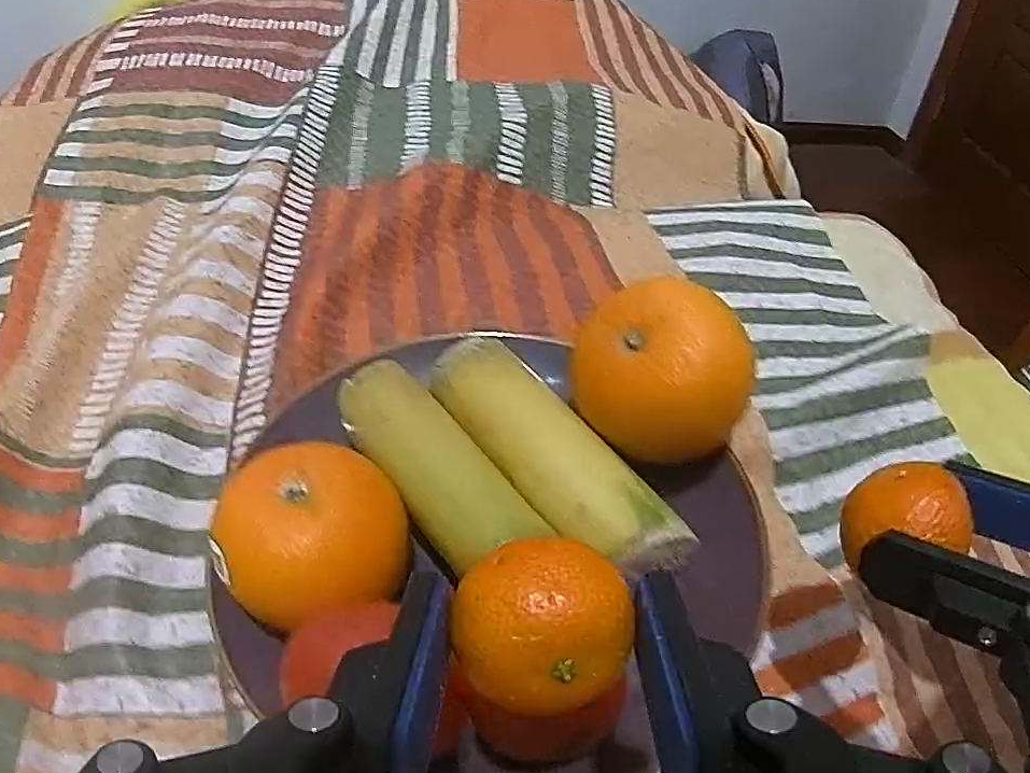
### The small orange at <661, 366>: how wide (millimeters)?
I'd put it at 64 millimeters.

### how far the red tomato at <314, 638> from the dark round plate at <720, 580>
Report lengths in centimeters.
Looks like 13.4 centimeters.

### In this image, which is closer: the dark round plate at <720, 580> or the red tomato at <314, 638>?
The red tomato is closest.

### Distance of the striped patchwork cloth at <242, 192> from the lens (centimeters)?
Around 31.1 centimeters.

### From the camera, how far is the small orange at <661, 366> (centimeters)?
Somewhere near 21.5 centimeters.

